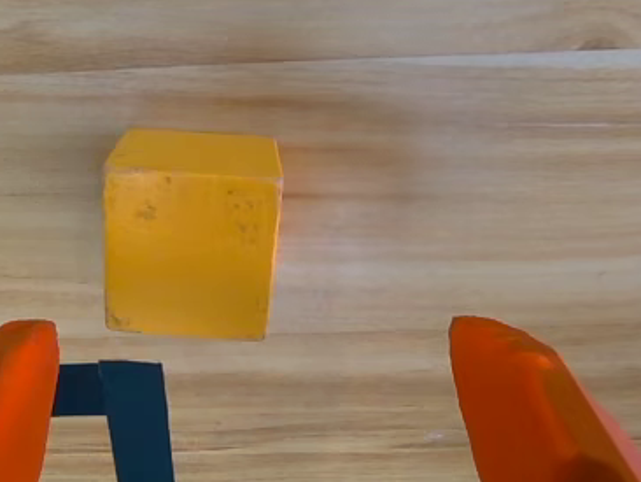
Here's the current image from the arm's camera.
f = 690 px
Say the depth of the point at (394, 74). [inches]
About 7.1 inches.
how far away is the point at (242, 398) from the camera in this shot
[inches]
About 8.4 inches.
How far away from the viewer does the point at (251, 128) sit, in inches?
7.2 inches from the camera.
Estimate how far from the lens the point at (25, 120) is. [inches]
The depth is 6.9 inches.
At what distance from the camera does the point at (622, 211) appear, in inches?
7.9 inches or so.
